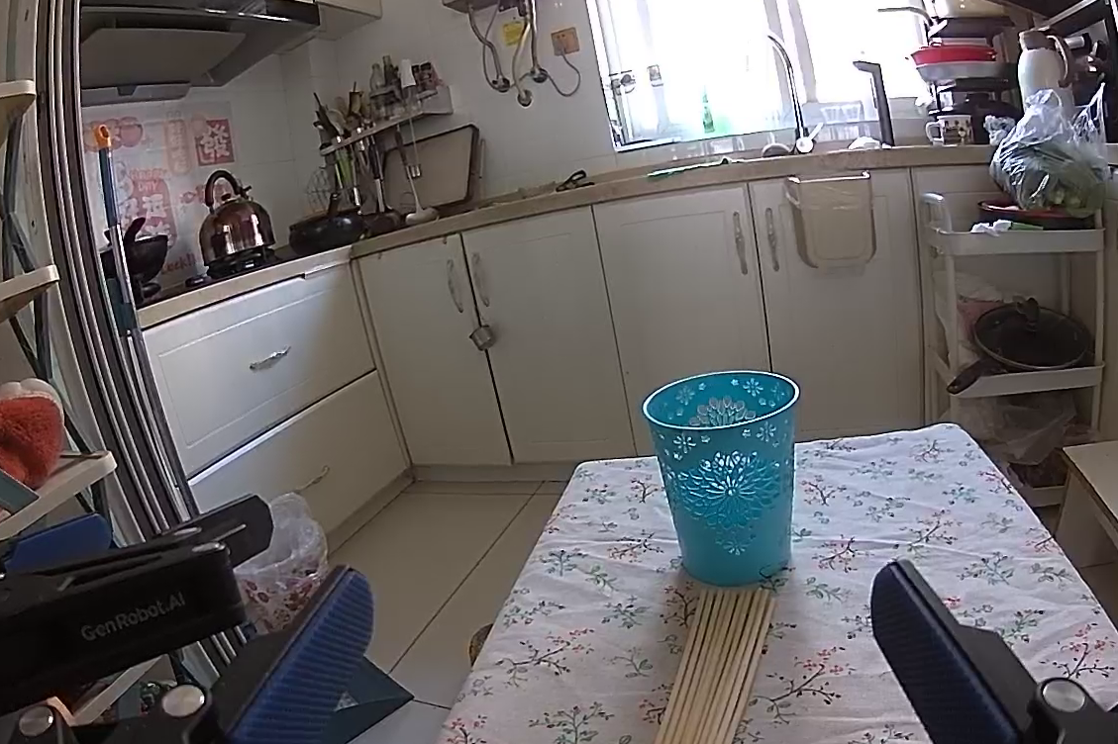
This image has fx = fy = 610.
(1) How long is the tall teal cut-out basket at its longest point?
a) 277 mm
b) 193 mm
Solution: b)
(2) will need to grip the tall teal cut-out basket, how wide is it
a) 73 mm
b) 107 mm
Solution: b)
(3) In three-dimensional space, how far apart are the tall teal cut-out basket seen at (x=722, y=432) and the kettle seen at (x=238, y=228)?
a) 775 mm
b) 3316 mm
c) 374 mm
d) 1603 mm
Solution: d)
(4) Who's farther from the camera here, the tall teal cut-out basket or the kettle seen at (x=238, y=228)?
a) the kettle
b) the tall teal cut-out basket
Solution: a)
